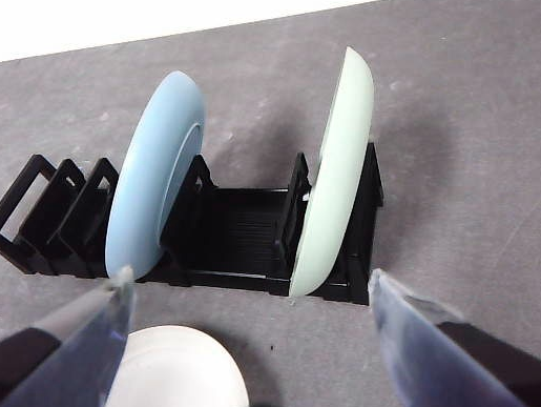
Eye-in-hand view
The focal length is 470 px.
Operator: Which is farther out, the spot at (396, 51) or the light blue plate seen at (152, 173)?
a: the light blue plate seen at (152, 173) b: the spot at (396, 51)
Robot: b
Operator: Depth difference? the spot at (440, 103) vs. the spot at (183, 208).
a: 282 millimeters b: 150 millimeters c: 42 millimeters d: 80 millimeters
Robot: d
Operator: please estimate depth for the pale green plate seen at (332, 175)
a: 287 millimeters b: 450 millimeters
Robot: a
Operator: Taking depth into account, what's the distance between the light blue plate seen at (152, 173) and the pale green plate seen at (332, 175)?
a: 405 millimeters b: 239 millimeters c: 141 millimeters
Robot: c
